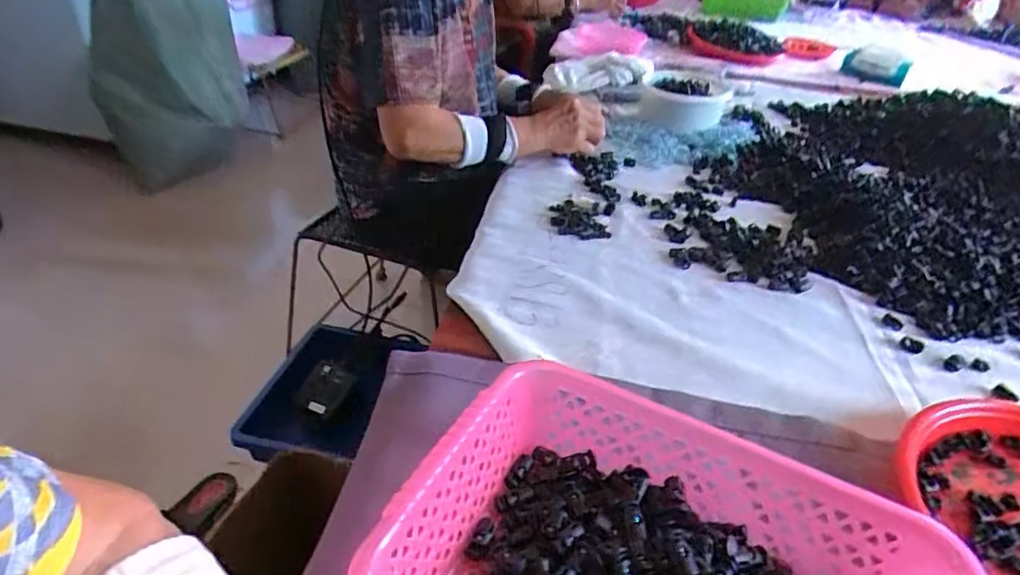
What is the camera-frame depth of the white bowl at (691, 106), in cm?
107.0
